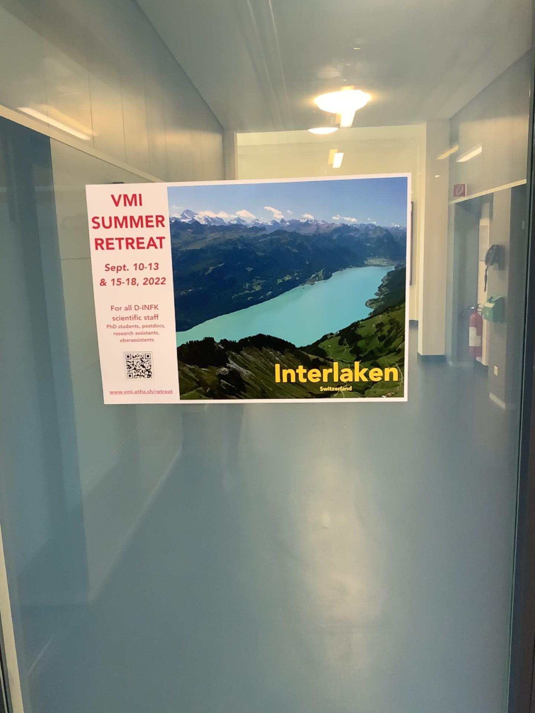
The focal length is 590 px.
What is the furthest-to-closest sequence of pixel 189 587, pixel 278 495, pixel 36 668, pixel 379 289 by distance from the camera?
pixel 278 495, pixel 189 587, pixel 36 668, pixel 379 289

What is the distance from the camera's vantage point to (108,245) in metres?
0.80

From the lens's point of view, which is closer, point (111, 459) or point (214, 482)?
point (111, 459)

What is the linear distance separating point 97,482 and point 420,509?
75.5 inches

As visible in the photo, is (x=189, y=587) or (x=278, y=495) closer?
(x=189, y=587)

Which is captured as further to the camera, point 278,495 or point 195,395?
point 278,495

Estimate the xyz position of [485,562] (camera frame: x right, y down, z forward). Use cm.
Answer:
(111, 109, 302)

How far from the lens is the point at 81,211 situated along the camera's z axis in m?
2.57

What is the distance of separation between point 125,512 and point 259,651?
1.19 meters

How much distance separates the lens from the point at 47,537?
2734 mm

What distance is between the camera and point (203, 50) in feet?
15.0

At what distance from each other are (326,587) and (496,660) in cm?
80

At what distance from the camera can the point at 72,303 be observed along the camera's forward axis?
2.55m

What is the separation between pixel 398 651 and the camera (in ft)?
7.85

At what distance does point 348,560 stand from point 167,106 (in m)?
3.52

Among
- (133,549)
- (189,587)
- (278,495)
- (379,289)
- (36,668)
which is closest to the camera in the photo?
(379,289)

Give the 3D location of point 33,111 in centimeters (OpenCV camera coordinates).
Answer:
(-90, -92, 231)

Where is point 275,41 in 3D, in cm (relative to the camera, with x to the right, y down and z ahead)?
(7, -231, 447)

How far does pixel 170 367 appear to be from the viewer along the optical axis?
819 mm

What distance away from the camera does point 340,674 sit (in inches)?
89.5

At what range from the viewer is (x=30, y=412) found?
8.68 ft

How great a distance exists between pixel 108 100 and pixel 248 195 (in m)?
2.76

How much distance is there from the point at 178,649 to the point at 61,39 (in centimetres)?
262
